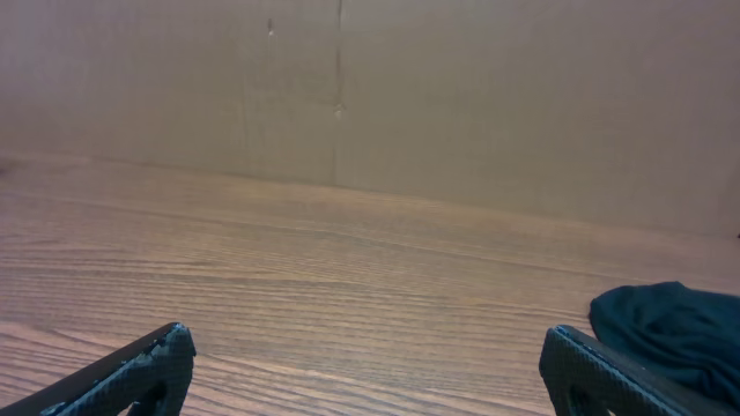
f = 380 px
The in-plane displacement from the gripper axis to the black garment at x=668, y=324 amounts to 0.294 m to the right and 0.184 m down.
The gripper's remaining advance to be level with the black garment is 0.212 m.
